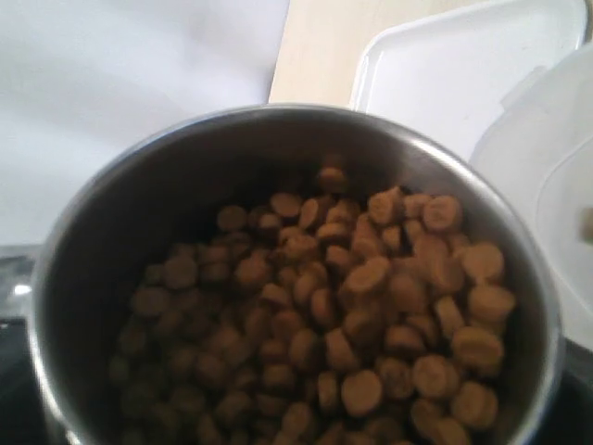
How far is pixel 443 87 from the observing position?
358 mm

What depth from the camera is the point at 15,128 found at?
0.427 meters

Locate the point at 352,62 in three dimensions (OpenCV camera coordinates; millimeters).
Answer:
(58, -139, 456)

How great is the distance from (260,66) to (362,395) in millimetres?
558

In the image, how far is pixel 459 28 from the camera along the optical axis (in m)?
0.356

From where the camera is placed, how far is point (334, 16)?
49.9cm

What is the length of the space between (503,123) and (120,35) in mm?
444

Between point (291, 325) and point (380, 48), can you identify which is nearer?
point (291, 325)

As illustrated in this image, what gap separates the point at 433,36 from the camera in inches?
14.79

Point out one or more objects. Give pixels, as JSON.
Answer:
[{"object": "shiny steel mug", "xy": [186, 167]}]

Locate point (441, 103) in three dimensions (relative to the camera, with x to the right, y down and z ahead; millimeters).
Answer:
(114, -76, 357)

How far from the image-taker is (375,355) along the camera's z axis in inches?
2.98

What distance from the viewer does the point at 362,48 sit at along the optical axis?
44.7cm

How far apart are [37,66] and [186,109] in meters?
0.151

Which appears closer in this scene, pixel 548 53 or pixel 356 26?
pixel 548 53

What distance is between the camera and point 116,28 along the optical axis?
476 mm

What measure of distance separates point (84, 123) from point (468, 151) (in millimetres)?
364

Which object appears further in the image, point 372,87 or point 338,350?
point 372,87
